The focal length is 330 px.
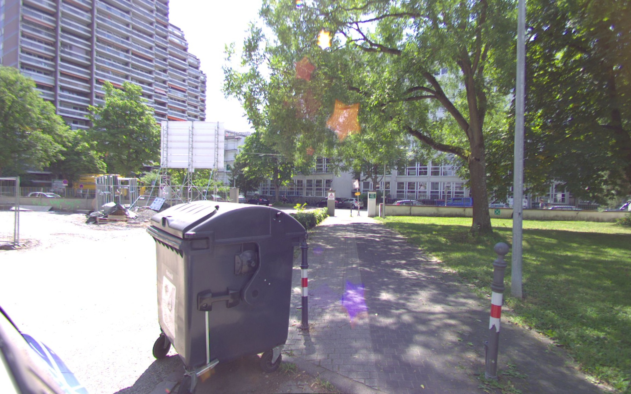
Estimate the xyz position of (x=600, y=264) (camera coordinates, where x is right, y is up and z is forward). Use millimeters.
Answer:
(5617, -1300, 6359)

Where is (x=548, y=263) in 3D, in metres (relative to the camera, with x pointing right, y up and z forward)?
(4.71, -1.30, 6.48)

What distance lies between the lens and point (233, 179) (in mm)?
49399

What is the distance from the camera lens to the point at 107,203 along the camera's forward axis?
17.8 m

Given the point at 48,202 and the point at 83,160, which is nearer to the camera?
the point at 48,202

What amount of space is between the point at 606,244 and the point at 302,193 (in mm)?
46224

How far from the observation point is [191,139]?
82.3ft

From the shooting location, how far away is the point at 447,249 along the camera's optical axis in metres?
8.14

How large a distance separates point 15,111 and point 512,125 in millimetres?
42917

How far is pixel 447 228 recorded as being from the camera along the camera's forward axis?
14.0 metres

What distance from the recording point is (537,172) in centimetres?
1380

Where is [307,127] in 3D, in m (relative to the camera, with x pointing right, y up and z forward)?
(-0.08, 1.87, 9.25)

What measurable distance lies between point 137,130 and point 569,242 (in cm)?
3042

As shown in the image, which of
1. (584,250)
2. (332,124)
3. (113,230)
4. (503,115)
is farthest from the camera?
(503,115)

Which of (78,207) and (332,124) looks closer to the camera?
(332,124)

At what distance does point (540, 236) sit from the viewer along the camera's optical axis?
420 inches

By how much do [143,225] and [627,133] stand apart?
2060 cm

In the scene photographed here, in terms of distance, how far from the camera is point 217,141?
2489 cm

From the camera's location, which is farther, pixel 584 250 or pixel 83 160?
pixel 83 160

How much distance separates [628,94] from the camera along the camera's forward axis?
35.6ft

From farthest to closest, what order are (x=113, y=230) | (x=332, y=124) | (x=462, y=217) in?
1. (x=462, y=217)
2. (x=113, y=230)
3. (x=332, y=124)

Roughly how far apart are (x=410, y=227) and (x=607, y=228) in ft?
34.6

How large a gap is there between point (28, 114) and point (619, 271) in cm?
4330
